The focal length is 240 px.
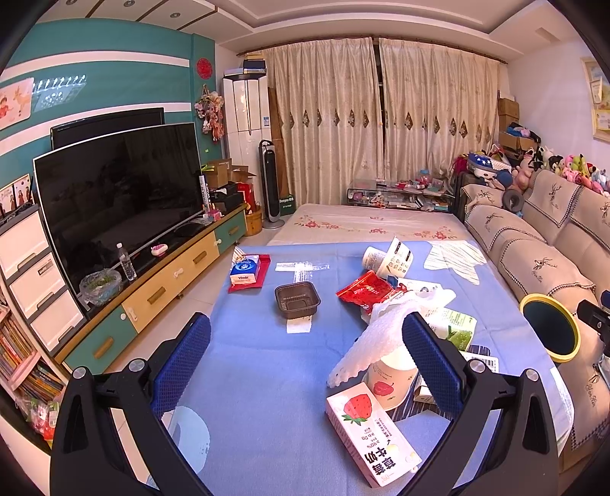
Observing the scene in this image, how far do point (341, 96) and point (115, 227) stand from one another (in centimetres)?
264.5

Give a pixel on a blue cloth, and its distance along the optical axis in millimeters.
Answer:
(263, 355), 317 millimeters

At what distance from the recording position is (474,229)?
1631mm

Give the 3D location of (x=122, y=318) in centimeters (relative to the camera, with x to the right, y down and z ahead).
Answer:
(-101.5, 37.5, 99.6)

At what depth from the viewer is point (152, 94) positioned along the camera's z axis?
1.356 metres

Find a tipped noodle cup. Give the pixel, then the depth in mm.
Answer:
[388,260], 412 mm

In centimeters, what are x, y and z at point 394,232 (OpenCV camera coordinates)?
(77.0, -15.6, 187.0)

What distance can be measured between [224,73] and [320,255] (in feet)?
8.584

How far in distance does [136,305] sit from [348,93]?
9.574 feet

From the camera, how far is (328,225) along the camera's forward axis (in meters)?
2.083

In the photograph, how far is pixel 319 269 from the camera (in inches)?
19.90

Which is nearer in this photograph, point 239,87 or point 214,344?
point 214,344

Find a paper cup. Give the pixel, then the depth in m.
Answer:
[388, 377], 0.203 m

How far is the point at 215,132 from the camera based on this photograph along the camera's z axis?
2123 millimetres

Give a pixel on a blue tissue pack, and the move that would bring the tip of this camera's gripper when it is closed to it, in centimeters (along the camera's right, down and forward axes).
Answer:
[244, 270], offset (-11.8, 0.4, 33.7)

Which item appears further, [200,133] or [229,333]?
[200,133]

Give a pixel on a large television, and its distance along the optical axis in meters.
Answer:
(117, 190), 1.151 meters

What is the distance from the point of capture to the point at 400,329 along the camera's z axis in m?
0.193

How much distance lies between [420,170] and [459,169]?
0.534 meters

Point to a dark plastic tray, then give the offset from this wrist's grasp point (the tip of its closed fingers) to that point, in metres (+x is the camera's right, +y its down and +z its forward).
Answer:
[297, 300], offset (-0.009, 0.053, 0.287)

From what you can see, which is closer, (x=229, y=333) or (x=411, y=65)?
(x=229, y=333)

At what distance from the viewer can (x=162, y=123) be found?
4.816 ft

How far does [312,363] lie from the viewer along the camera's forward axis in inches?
11.81
